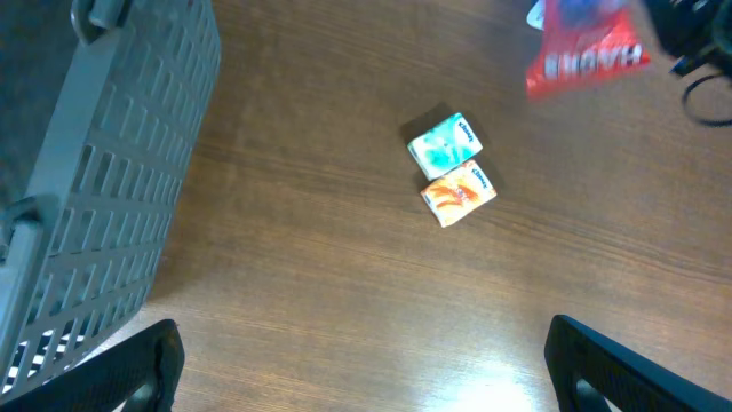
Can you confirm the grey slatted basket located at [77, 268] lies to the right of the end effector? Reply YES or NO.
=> NO
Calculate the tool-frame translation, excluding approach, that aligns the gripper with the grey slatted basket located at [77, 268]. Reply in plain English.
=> Move 0.186 meters to the left and 0.067 meters down.
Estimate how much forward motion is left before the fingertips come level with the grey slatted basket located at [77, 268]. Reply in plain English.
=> 0.123 meters along the approach axis.
